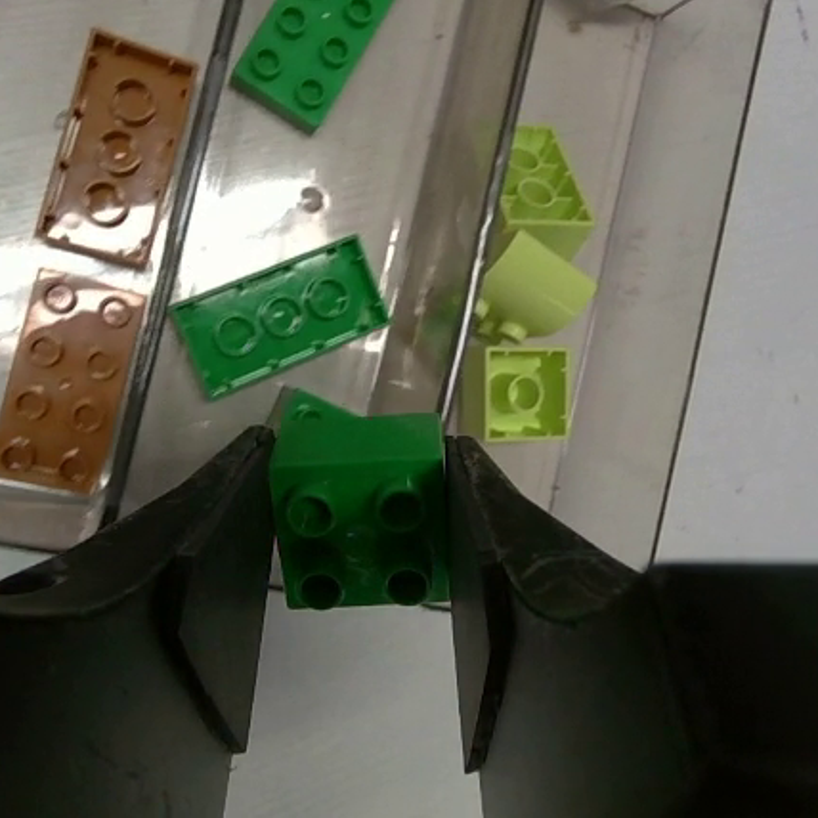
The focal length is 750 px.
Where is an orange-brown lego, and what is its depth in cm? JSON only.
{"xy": [107, 186], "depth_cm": 22.4}
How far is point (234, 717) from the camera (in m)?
0.11
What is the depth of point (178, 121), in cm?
22.8
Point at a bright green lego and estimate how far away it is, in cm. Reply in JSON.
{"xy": [316, 33], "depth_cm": 23.9}
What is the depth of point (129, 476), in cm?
23.4
